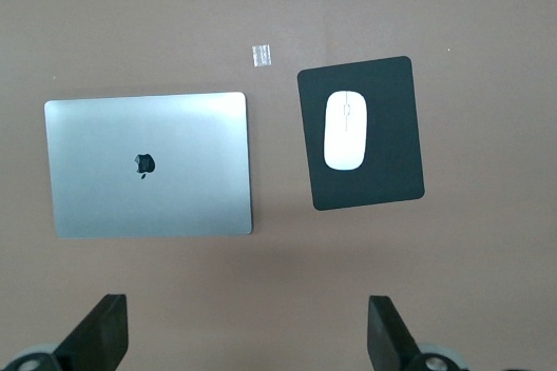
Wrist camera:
Based on the photo, the length of the white mouse is estimated at 11.5 centimeters.
Edge to edge, the white mouse spans 5.9 centimeters.
